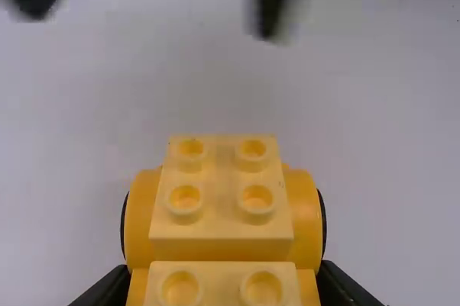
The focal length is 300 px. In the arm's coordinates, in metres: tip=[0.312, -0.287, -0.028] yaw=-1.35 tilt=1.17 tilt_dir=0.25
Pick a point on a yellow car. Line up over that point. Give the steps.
Yellow car: pixel (221, 229)
Where the gripper would land: (223, 280)
Gap right in the image ~ 0.002 m
Gap up in the image ~ 0.000 m
Image right, in the arm's axes = (cos(yaw), sin(yaw)) = (cos(-1.35), sin(-1.35)) = (0.219, -0.976)
Image up, in the arm's axes = (-sin(yaw), cos(yaw)) = (0.976, 0.219)
Move = gap right * image right + gap up * image up = 0.002 * (0.219, -0.976) + 0.000 * (0.976, 0.219) = (0.000, -0.002) m
New position = tip + move = (0.312, -0.287) + (0.000, -0.002) = (0.312, -0.289) m
Length of the move = sqrt(0.000**2 + (-0.002)**2) = 0.002 m
Lined up already (within 0.02 m)? 0.002 < 0.02, so yes
